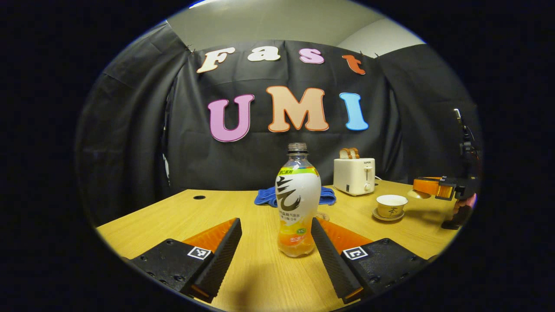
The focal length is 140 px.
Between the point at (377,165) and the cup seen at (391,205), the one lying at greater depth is the point at (377,165).
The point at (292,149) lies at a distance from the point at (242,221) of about 11.1 in.
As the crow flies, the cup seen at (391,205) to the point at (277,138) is 25.2 in.
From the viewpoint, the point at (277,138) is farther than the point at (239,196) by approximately 6.2 in.
